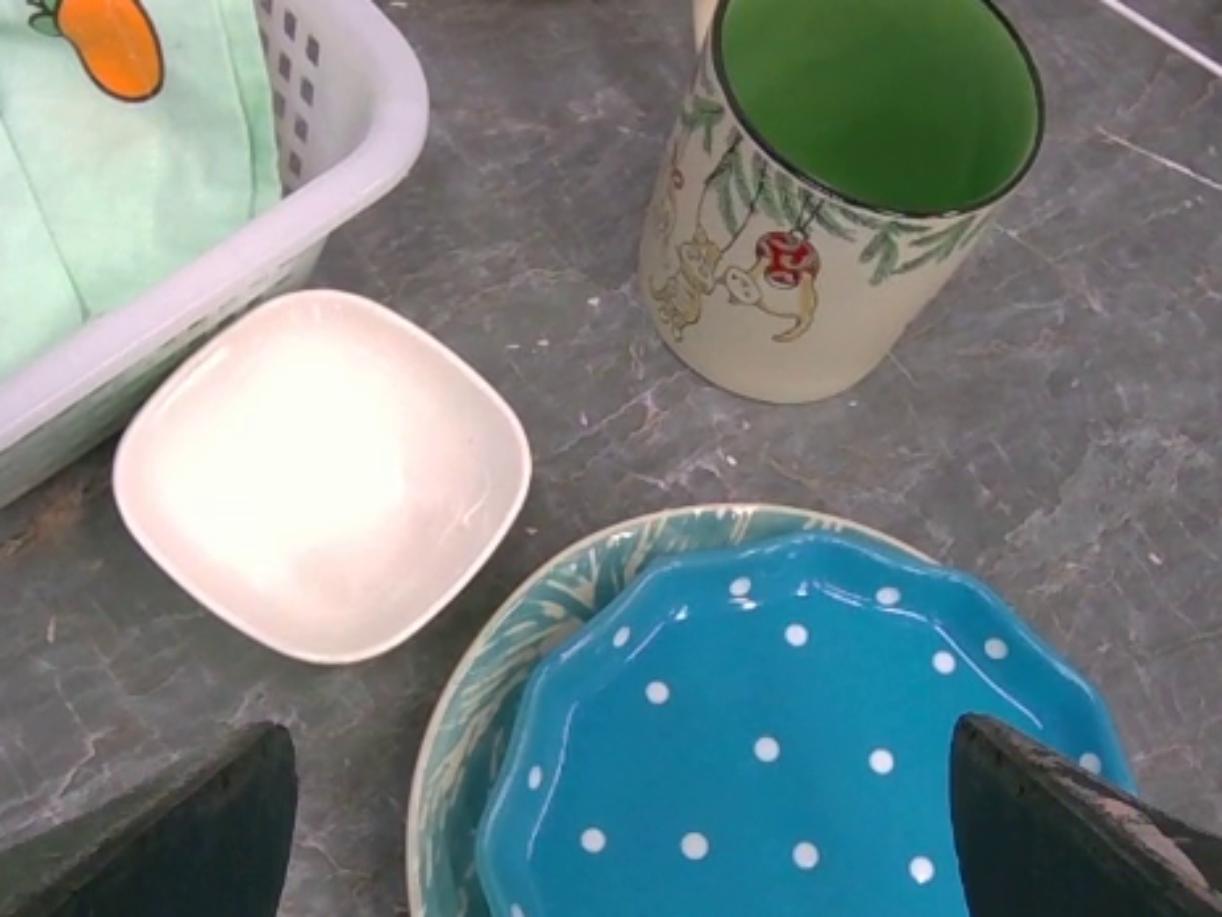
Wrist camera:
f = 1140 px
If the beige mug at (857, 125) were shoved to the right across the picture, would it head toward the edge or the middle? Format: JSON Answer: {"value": "the edge"}
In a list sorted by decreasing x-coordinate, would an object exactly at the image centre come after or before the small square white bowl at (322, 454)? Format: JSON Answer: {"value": "before"}
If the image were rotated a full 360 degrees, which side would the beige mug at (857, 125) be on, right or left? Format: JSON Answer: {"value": "right"}
